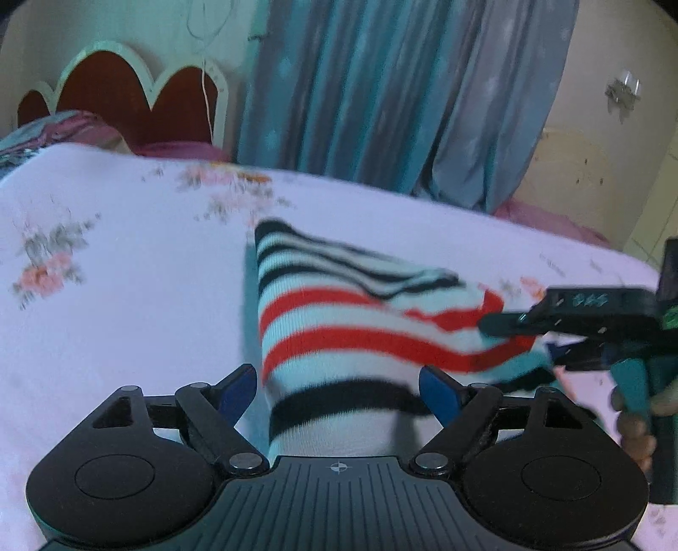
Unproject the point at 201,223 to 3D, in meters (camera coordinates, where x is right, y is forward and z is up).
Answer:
(-0.157, 0.326, 0.078)

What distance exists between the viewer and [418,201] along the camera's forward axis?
539 millimetres

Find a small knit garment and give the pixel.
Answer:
(360, 322)

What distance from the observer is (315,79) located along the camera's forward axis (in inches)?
46.39

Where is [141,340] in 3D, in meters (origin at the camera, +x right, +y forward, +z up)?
(-0.149, 0.201, -0.035)

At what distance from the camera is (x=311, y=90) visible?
1.22 meters

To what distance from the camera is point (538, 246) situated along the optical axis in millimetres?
543

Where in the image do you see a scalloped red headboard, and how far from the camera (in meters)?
(123, 98), 1.036 meters

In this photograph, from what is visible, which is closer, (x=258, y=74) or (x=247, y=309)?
(x=247, y=309)

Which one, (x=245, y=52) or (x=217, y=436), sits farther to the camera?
(x=245, y=52)

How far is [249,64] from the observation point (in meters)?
1.09

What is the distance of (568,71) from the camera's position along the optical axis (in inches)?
44.54

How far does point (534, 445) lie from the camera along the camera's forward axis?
58 millimetres

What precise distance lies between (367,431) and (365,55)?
148.4cm

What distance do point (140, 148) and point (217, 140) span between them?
38.7 centimetres

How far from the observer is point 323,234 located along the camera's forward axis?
369 millimetres

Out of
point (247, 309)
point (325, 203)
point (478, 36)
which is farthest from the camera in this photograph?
point (478, 36)

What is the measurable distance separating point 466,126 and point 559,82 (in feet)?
2.25

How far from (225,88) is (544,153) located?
175.2cm

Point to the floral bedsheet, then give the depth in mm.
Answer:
(119, 304), 215 mm
